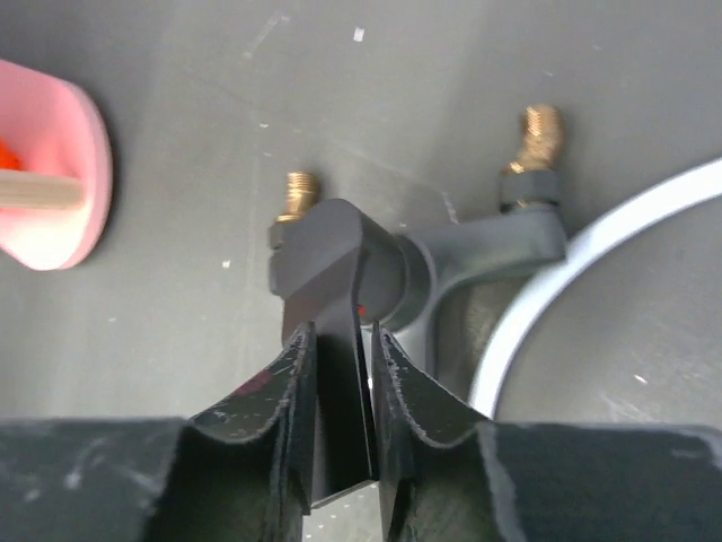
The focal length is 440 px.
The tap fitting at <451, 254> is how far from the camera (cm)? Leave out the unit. 19.5
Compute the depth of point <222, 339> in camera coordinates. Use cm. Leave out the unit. 34.0
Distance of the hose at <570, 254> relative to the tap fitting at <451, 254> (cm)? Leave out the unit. 6.3
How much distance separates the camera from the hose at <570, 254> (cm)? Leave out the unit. 21.2
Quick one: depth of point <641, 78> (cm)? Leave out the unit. 20.1
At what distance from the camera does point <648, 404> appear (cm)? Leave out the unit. 20.8
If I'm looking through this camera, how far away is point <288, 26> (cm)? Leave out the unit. 29.2
